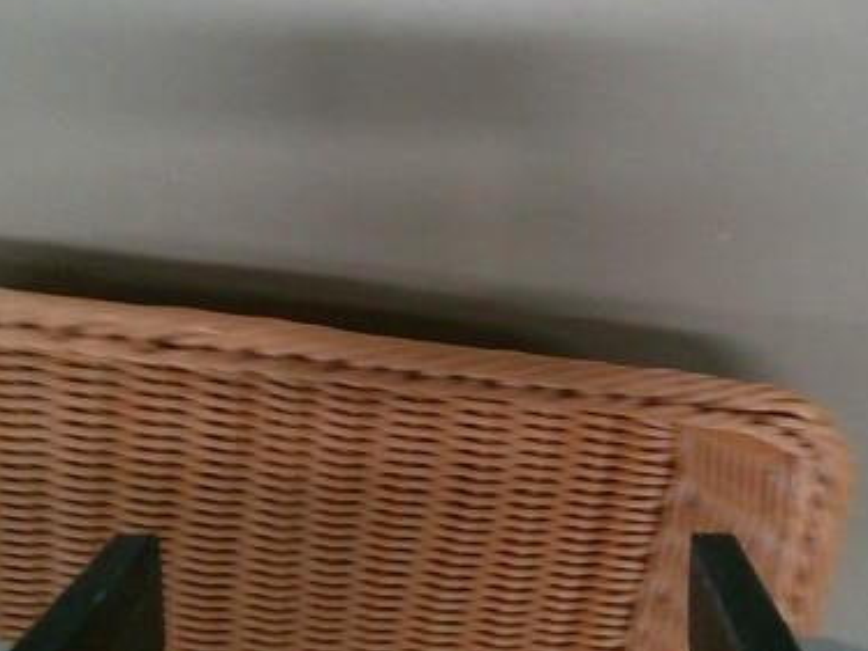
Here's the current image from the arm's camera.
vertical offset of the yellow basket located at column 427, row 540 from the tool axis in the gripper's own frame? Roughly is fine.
down by 7 centimeters

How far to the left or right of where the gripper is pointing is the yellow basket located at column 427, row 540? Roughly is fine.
left by 1 centimeter

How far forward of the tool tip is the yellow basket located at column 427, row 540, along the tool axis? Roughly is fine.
16 centimeters

